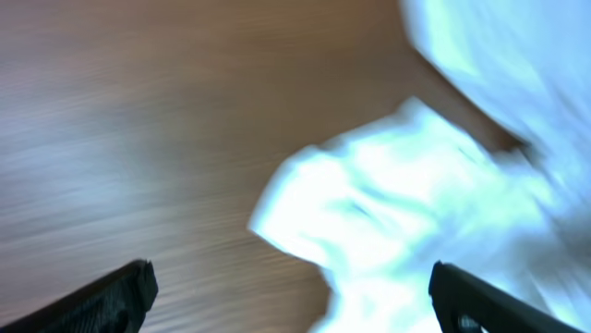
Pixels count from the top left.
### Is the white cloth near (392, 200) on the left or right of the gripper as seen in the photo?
right

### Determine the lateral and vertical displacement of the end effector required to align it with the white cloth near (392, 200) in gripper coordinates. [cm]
7.3 cm to the right, then 4.4 cm down

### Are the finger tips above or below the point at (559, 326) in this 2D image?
above

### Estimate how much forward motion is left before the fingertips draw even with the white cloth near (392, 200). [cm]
11.9 cm

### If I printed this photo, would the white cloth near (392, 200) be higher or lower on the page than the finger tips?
higher

